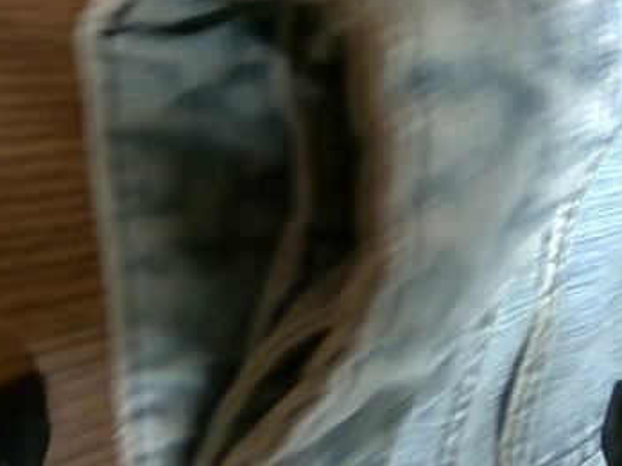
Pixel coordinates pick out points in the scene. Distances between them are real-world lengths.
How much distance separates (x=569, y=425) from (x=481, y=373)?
52mm

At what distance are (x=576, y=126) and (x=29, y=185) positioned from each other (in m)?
0.080

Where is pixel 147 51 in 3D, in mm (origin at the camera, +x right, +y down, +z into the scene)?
(-26, -29, 92)

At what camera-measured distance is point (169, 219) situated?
102 mm

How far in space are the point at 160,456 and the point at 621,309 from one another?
0.140m

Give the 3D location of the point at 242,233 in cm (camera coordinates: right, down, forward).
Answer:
(-1.3, 0.0, 10.9)

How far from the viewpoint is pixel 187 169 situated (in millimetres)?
101

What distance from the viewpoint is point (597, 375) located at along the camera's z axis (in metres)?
0.174

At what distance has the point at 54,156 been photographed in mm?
94

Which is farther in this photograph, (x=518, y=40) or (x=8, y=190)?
(x=8, y=190)

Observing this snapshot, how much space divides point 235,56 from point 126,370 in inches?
2.32

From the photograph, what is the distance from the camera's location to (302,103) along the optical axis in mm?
106

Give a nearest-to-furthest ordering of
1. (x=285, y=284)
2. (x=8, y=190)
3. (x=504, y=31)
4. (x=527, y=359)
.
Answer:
(x=504, y=31)
(x=8, y=190)
(x=285, y=284)
(x=527, y=359)

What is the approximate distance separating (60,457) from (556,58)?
103mm

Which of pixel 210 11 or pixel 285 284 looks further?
pixel 285 284

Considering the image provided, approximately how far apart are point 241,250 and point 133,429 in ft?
0.128

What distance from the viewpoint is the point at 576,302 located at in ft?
0.507

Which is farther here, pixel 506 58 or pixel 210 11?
pixel 210 11

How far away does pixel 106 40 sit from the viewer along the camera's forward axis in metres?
0.090

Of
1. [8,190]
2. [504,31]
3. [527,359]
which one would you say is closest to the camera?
[504,31]

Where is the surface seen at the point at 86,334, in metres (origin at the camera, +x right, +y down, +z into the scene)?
(-0.039, 0.018, 0.104)

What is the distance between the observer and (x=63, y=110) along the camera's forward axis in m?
0.093

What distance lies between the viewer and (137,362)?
10.7 cm
